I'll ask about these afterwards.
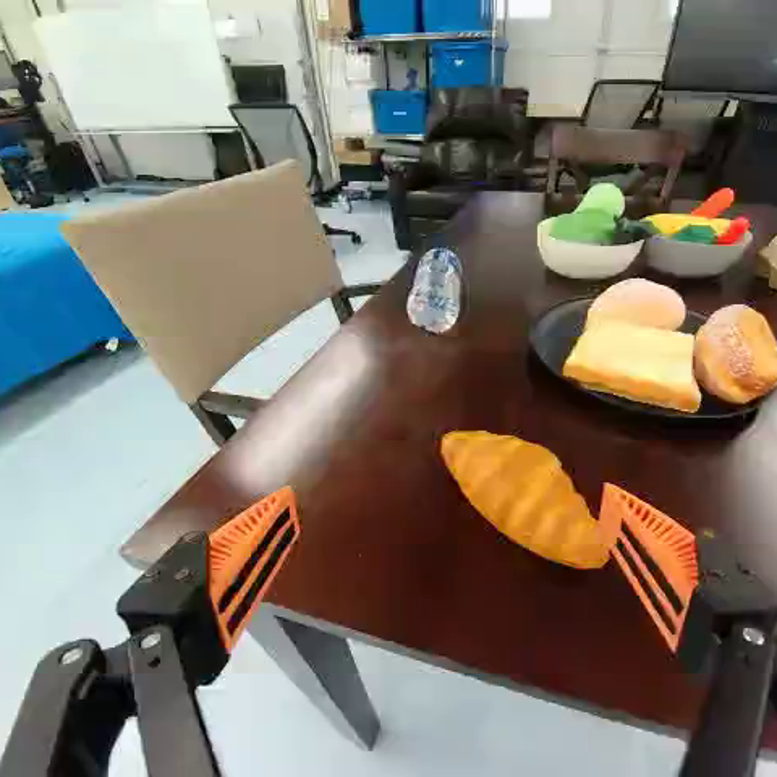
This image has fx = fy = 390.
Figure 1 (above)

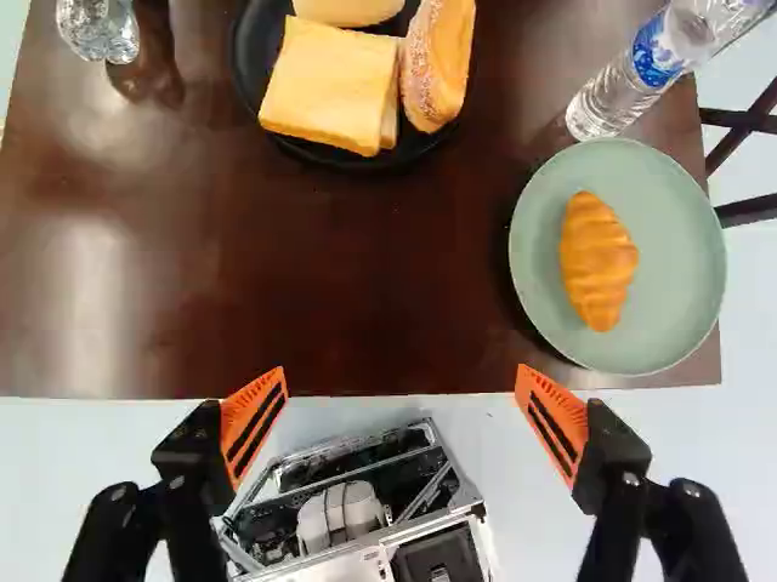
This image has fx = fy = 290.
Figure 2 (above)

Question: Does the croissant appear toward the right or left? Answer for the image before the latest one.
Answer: right

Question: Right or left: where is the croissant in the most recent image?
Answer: right

